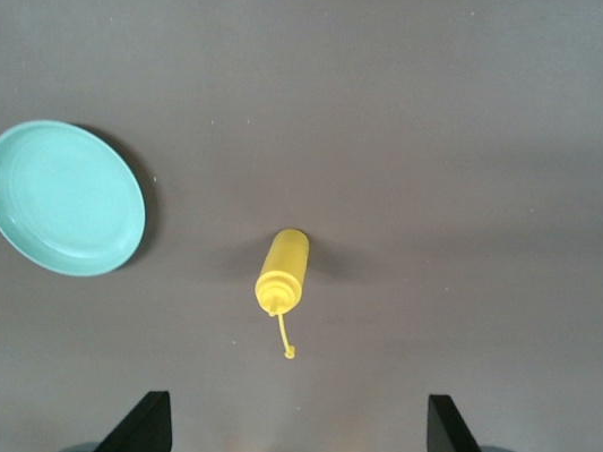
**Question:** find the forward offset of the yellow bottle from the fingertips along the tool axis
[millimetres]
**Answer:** 278

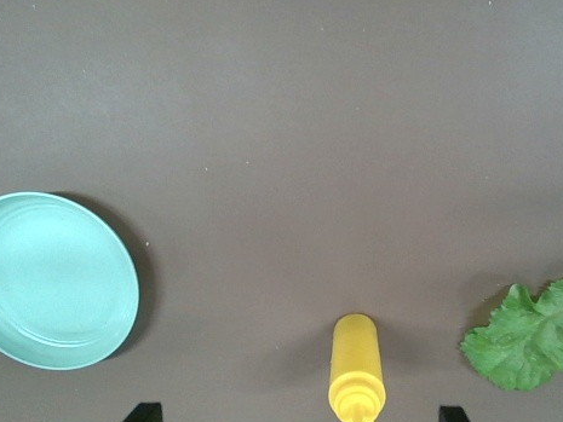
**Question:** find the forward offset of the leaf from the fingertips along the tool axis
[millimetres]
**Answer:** 334

